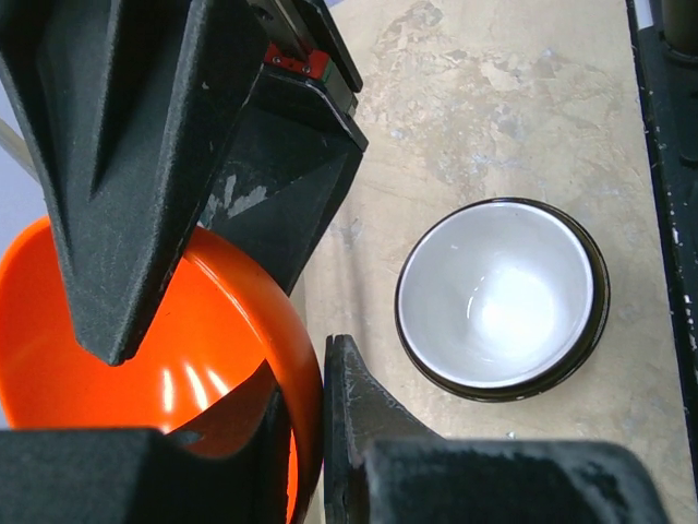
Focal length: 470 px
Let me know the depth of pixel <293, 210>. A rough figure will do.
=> That's 160 millimeters.
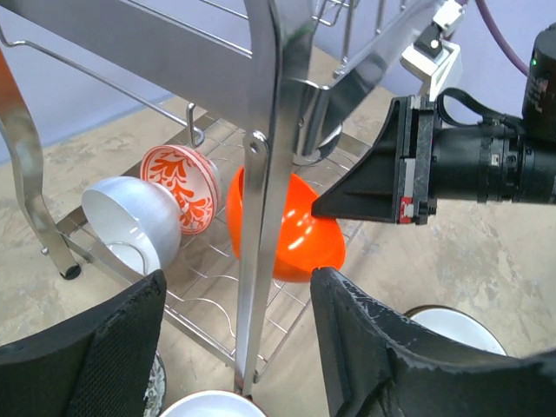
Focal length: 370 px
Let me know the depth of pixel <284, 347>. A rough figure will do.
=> That's 429 millimeters.
